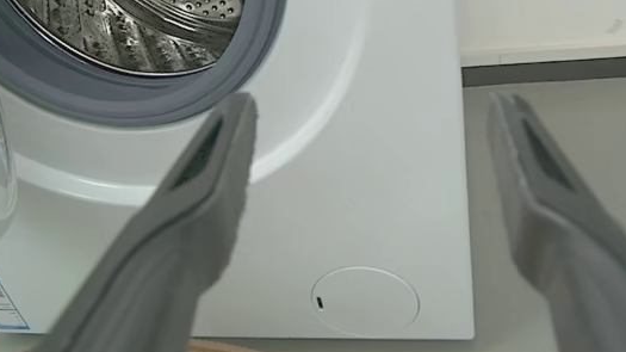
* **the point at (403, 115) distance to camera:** 49.7 cm
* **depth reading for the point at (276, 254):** 62.9 cm
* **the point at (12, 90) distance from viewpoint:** 58.2 cm
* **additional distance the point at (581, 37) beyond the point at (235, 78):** 50.1 cm
